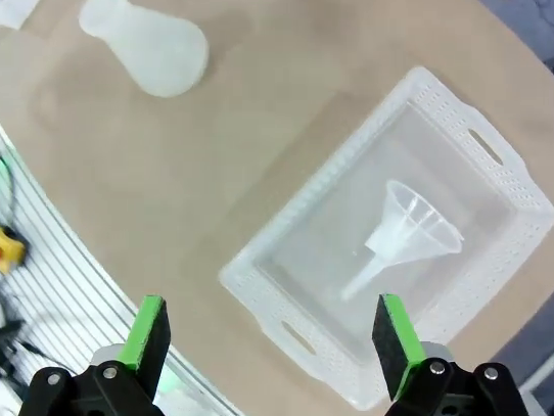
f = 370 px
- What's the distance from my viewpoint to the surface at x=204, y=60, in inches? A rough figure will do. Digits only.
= 16
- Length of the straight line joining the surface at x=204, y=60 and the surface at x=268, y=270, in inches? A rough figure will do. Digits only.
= 10
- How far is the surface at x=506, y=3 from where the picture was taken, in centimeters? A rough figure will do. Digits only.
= 117
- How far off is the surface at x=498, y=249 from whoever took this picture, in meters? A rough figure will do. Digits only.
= 0.36
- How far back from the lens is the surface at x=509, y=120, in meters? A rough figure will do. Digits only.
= 0.37
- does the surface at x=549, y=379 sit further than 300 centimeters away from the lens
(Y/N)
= N.
